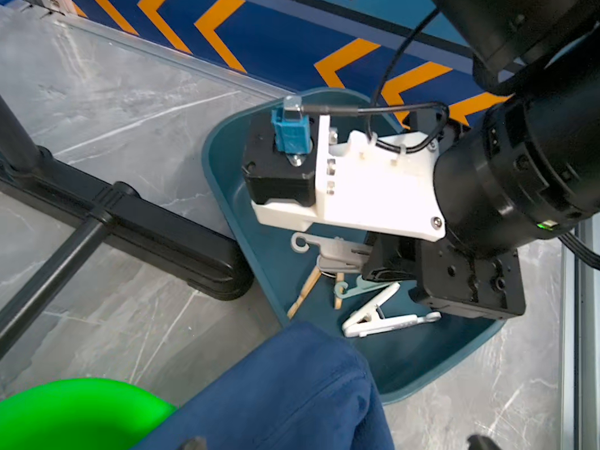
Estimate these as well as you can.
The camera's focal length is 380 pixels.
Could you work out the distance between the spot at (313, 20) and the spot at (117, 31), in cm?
28.9 centimetres
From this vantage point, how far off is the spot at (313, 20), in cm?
44.3 centimetres
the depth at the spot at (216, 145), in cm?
32.1 centimetres
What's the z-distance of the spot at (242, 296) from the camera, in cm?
31.7 centimetres
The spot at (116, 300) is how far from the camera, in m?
0.314 metres
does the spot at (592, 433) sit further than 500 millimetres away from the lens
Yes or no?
No
